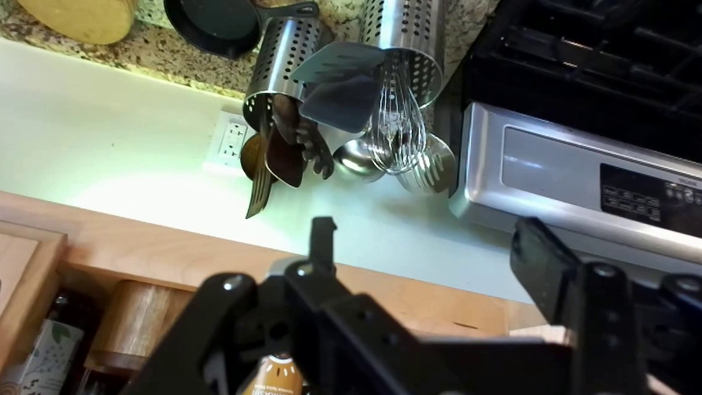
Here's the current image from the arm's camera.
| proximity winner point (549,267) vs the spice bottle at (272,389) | Point (549,267). |
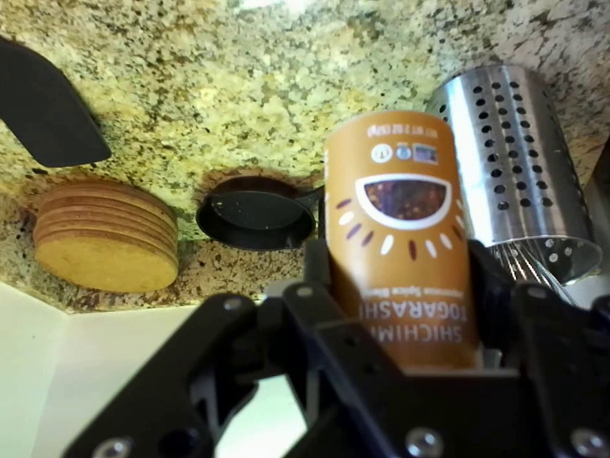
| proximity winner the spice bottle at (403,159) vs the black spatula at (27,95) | The spice bottle. |
